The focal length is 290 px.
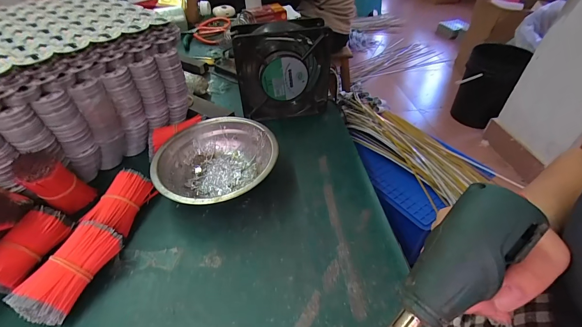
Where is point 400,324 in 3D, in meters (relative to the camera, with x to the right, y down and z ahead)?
(0.060, 0.088, 0.160)

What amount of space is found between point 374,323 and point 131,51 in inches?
13.45

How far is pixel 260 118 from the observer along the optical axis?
407 millimetres

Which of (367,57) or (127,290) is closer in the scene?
(127,290)

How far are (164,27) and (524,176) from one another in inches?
61.07

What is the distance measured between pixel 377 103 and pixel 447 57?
1631 mm

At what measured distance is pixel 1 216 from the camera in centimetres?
22.9

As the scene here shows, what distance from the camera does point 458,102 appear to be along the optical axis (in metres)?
1.553

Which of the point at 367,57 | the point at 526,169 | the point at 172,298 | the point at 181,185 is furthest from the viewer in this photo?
the point at 367,57

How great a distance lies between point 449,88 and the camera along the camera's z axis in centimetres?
181.1

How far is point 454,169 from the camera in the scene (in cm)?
97.4

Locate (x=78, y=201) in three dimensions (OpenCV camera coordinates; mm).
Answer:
(-213, 38, 291)

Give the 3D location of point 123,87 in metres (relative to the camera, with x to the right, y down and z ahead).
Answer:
(-0.177, -0.080, 0.306)

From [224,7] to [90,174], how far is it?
1.871 feet

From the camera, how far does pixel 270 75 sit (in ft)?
1.199

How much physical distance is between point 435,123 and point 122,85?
1803 millimetres

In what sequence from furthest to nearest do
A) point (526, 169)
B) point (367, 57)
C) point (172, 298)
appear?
1. point (367, 57)
2. point (526, 169)
3. point (172, 298)

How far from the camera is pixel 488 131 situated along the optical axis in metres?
1.546

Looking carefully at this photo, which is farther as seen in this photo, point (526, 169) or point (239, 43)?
point (526, 169)

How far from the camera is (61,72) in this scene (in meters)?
0.266

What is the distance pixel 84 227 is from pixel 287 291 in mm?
176

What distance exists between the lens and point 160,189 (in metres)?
0.273
